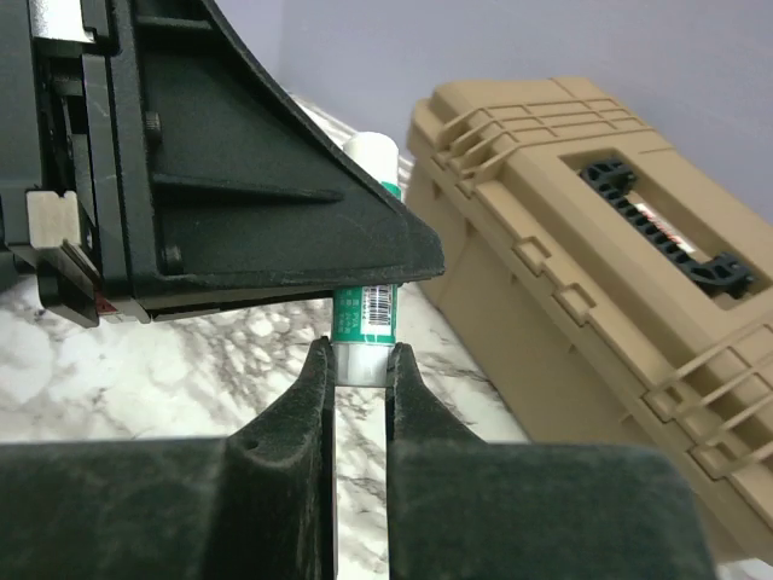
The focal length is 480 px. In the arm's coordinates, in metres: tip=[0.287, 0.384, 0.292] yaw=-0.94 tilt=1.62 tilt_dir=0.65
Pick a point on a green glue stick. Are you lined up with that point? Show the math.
Green glue stick: at (364, 311)
Where the gripper would land, going straight down: (371, 355)
Error right in the image ≈ -0.007 m
Error up in the image ≈ 0.001 m
Image right, in the arm's axes = (cos(yaw), sin(yaw)) = (cos(-0.94), sin(-0.94)) = (0.590, -0.808)
Image up, in the arm's axes = (-sin(yaw), cos(yaw)) = (0.808, 0.590)
Move = error right · image right + error up · image up = -0.007 · (0.590, -0.808) + 0.001 · (0.808, 0.590) = (-0.003, 0.006) m
Goal = tip + move = (0.287, 0.384) + (-0.003, 0.006) = (0.284, 0.390) m
Length of the move = √((-0.003)² + 0.006²) = 0.007 m
Lined up (within 0.02 m)? 0.007 < 0.02, so yes
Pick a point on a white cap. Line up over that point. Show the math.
White cap: at (375, 151)
Where the gripper would land, going straight down: (371, 355)
Error right in the image ≈ -0.009 m
Error up in the image ≈ 0.040 m
Image right, in the arm's axes = (cos(yaw), sin(yaw)) = (cos(-0.94), sin(-0.94)) = (0.590, -0.808)
Image up, in the arm's axes = (-sin(yaw), cos(yaw)) = (0.808, 0.590)
Move = error right · image right + error up · image up = -0.009 · (0.590, -0.808) + 0.040 · (0.808, 0.590) = (0.027, 0.031) m
Goal = tip + move = (0.287, 0.384) + (0.027, 0.031) = (0.314, 0.415) m
Length of the move = √(0.027² + 0.031²) = 0.041 m
Lined up before the move (within 0.02 m)? 0.041 ≥ 0.02, so no
